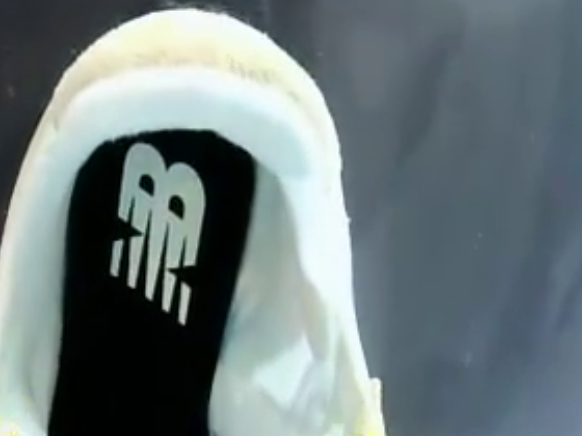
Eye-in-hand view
<question>Could you check which is nearer to the camera, pixel (x=373, y=312) or the shoe near (x=165, y=295)?</question>
<answer>Comparing pixel (x=373, y=312) and the shoe near (x=165, y=295), the smaller distance from the camera belongs to the shoe near (x=165, y=295).</answer>
<question>What is the depth separation between pixel (x=360, y=67) and pixel (x=427, y=383), the farther of the two?</question>
<answer>Pixel (x=427, y=383) is farther from the camera than pixel (x=360, y=67) by 42 millimetres.</answer>
<question>distance from camera to pixel (x=466, y=246)?</question>
<answer>In this image, the depth of pixel (x=466, y=246) is roughly 234 millimetres.</answer>
<question>distance camera pixel (x=495, y=42)</question>
<answer>The camera sees pixel (x=495, y=42) at a depth of 226 millimetres.</answer>
<question>What is the distance between the camera and pixel (x=464, y=300)?</question>
<answer>Pixel (x=464, y=300) appears at a camera distance of 239 millimetres.</answer>
<question>Tell me the distance from the viewpoint to pixel (x=491, y=252).</question>
<answer>Along the camera's viewing axis, pixel (x=491, y=252) is 242 millimetres out.</answer>
